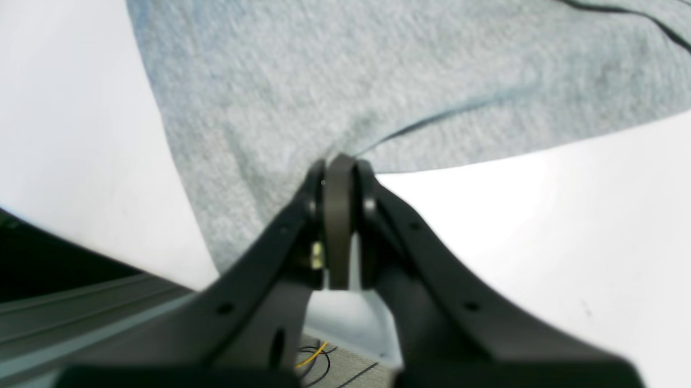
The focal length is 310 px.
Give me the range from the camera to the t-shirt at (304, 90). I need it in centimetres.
14.2 cm
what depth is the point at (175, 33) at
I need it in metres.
0.148 m
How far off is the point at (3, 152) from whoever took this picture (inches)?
6.0 in
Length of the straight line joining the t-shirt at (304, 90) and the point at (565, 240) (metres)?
0.126 m
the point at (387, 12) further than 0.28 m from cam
nope
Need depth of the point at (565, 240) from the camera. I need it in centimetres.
11.8 cm
